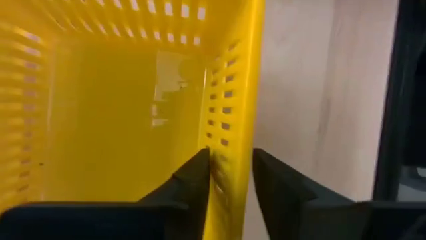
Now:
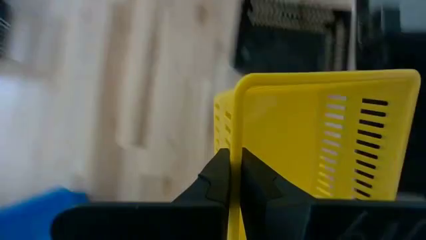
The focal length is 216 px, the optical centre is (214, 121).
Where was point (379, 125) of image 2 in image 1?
moved
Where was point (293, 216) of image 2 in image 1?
on the gripper
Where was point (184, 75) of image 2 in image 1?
out of view
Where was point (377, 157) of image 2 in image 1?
moved
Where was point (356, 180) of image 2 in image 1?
moved
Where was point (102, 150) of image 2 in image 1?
out of view
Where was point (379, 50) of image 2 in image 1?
out of view
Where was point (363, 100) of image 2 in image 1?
moved
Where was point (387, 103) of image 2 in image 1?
moved
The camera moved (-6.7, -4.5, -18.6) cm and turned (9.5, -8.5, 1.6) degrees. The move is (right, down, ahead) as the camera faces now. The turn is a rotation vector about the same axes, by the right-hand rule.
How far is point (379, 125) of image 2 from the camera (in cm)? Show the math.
Same point in image 1: it moved, so can't triangulate
Depth by eye ~ 13.1 cm
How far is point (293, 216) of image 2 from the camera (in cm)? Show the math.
Same point in image 1: it moves with the camera, so can't triangulate
Depth by eye ~ 4.5 cm
